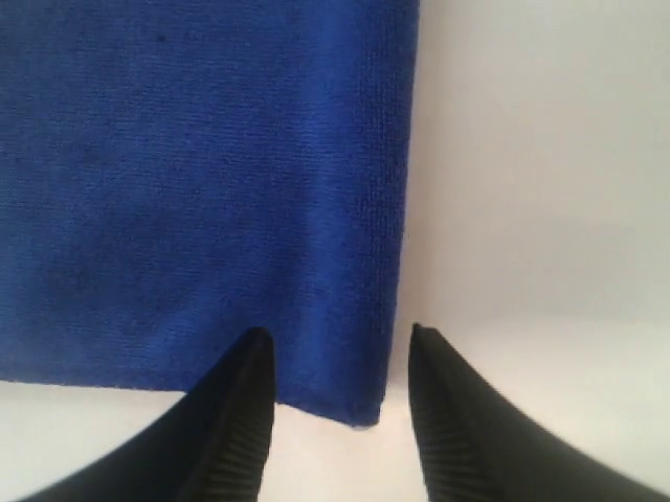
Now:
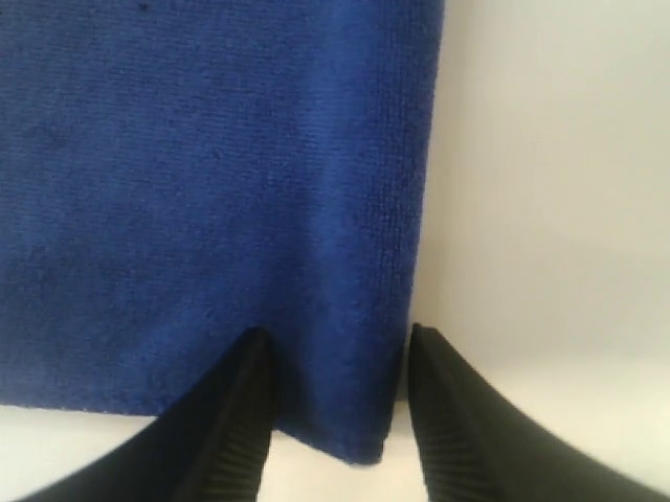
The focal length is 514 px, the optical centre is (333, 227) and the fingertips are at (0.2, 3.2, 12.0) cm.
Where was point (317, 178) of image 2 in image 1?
[313, 178]
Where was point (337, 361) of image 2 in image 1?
[335, 338]
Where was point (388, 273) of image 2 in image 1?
[378, 257]
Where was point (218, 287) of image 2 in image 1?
[230, 275]
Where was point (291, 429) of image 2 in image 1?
[295, 401]
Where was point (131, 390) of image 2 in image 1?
[156, 368]
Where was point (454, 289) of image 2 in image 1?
[441, 261]
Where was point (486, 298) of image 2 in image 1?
[470, 268]
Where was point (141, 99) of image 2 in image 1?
[161, 117]
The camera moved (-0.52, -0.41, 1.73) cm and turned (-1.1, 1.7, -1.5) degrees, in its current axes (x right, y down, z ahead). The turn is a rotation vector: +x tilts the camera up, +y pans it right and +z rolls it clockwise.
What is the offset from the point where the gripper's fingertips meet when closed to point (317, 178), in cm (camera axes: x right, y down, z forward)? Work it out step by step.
Same point in image 1: (313, 178)
Lens distortion: small
Corrected for the turn = (313, 178) rotated by (1.1, -1.7, 1.5) degrees = (299, 167)
Parallax in x = 299 - 317 = -18 px
Pixels from centre = 299 - 333 = -34 px
Depth = (focal length * move right - pixels from centre * move ahead) / parallax = (514 * (-0.52) - (-34) * 1.73) / (-18) = (-267.28 - (-58.82)) / (-18) = -208.46 / (-18) = 11.6 cm
Right of the camera = (x - centre x) * depth / focal length = (317 - 333) * 11.6 / 514 = -0.4 cm
Down from the camera = (y - centre y) * depth / focal length = (178 - 227) * 11.6 / 514 = -1.1 cm
From the fingertips = (right, down, depth) - fingertips = (-0.4, -1.1, 11.6) - (0.2, 3.2, 12.0) = (-0.6, -4.3, -0.4) cm
Between the fingers? no
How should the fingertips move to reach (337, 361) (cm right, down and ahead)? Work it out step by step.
Same point in image 1: (335, 338)
Lens distortion: small
Corrected for the turn = (335, 338) rotated by (1.1, -1.7, 1.5) degrees = (317, 328)
Parallax in y = 328 - 361 = -33 px
Pixels from centre = 328 - 227 = 101 px
Depth = (focal length * move down - pixels from centre * move ahead) / parallax = (514 * (-0.41) - 101 * 1.73) / (-33) = (-210.74 - 174.73) / (-33) = -385.47 / (-33) = 11.7 cm
Right of the camera = (x - centre x) * depth / focal length = (337 - 333) * 11.7 / 514 = 0.1 cm
Down from the camera = (y - centre y) * depth / focal length = (361 - 227) * 11.7 / 514 = 3.1 cm
From the fingertips = (right, down, depth) - fingertips = (0.1, 3.1, 11.7) - (0.2, 3.2, 12.0) = (-0.1, -0.1, -0.3) cm
Between the fingers? yes
